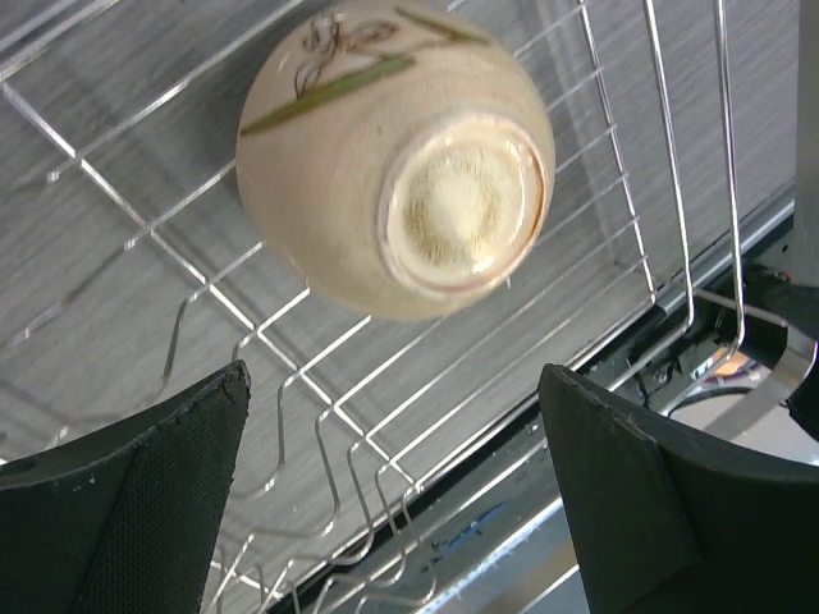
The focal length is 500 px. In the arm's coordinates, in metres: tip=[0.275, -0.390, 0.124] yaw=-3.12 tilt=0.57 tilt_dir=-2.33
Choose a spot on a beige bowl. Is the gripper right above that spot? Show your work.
Beige bowl: at (397, 146)
Spot straight below the gripper: (362, 322)
Gap right in the picture: about 0.006 m
Gap up in the picture: about 0.061 m
Picture right, in the arm's axes = (cos(yaw), sin(yaw)) = (cos(-3.12), sin(-3.12)) = (-1.000, -0.022)
Picture up, in the arm's axes = (-sin(yaw), cos(yaw)) = (0.022, -1.000)
Move = gap right * picture right + gap up * picture up = 0.006 * (-1.000, -0.022) + 0.061 * (0.022, -1.000) = (-0.005, -0.061) m
New position = tip + move = (0.275, -0.390) + (-0.005, -0.061) = (0.270, -0.451) m
Length of the move = sqrt((-0.005)^2 + (-0.061)^2) = 0.061 m
Lined up (within 0.02 m)? 0.061 >= 0.02, so no
